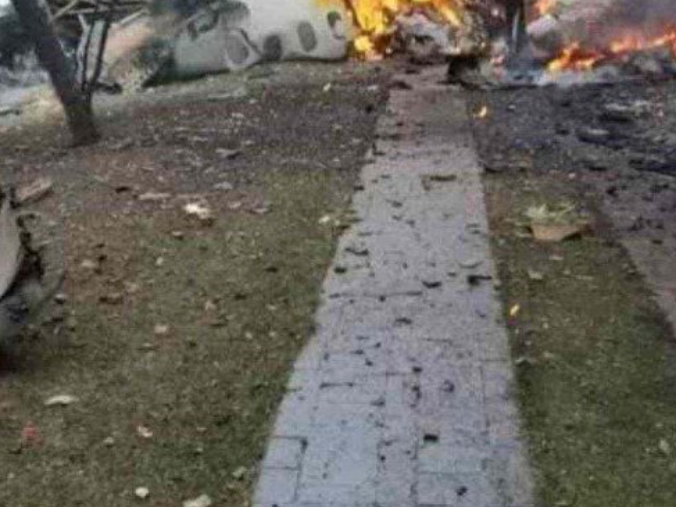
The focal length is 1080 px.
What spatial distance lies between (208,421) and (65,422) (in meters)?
0.50

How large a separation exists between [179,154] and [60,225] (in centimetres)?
257

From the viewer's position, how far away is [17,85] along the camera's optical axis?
51.6 ft

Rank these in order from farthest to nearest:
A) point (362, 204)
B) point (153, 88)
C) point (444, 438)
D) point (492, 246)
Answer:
1. point (153, 88)
2. point (362, 204)
3. point (492, 246)
4. point (444, 438)

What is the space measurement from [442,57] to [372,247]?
1112cm

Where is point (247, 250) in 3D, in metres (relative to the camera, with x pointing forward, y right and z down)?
(6.25, -0.51, -0.02)

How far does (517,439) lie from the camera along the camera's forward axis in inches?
149

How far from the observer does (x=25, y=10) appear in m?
9.94

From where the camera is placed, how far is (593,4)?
1816 cm

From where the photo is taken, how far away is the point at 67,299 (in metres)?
5.38

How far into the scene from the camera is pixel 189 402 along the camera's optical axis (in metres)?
4.15

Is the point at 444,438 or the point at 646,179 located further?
the point at 646,179

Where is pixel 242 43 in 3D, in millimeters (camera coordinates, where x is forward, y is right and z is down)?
(16595, -1482, -3249)

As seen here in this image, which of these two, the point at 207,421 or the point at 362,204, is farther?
the point at 362,204

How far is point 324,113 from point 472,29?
7.61 m

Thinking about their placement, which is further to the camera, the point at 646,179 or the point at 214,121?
the point at 214,121

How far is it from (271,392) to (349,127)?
6.75 metres

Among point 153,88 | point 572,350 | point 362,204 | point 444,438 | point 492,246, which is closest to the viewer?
point 444,438

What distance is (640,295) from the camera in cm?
539

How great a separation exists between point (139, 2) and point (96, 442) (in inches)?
533

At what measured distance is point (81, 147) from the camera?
10209 mm

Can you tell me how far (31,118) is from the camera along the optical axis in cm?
1297

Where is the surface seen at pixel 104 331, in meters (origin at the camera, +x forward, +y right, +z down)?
(4.92, -1.04, 0.34)
